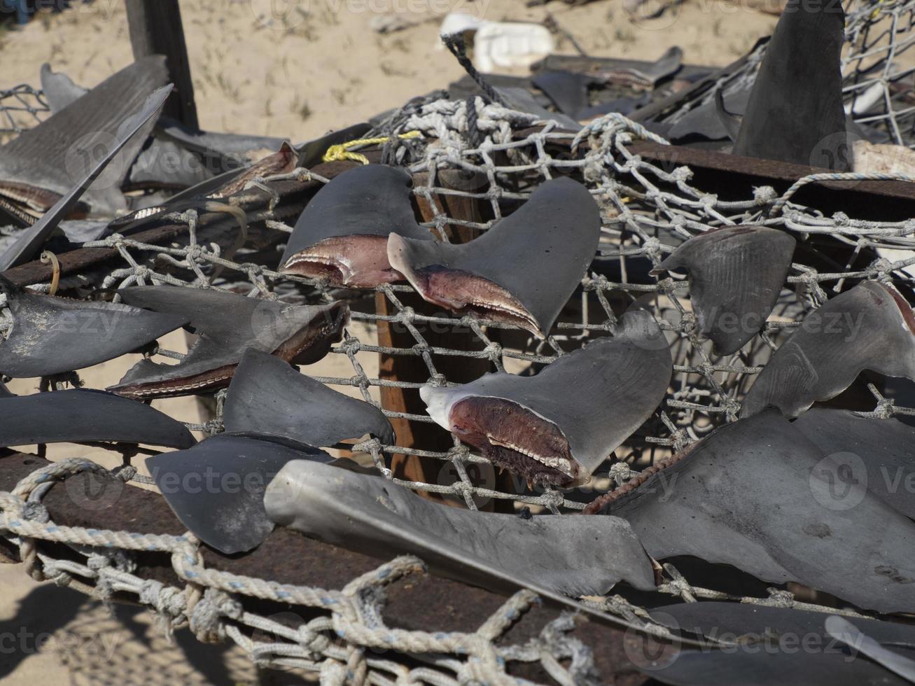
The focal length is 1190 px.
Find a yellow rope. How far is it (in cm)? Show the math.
Position in the image: (356, 157)
Edge pixels: (321, 158), (421, 134)
Span in the image = √((421 - 321)² + (158 - 134)²) = 103 px
Actual span ≈ 10.9 cm
Depth = focal length · actual span / span in the image = 1190 · 10.9 / 103 = 125.9 cm
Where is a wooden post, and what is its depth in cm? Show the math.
Position in the image: (444, 362)
Edge pixels: (425, 494), (444, 170)
Span in the image = √((444 - 425)² + (494 - 170)²) = 325 px
Actual span ≈ 33.3 cm
Depth = focal length · actual span / span in the image = 1190 · 33.3 / 325 = 121.9 cm
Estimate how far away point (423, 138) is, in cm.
123.6
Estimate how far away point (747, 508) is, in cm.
82.5
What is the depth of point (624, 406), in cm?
91.4
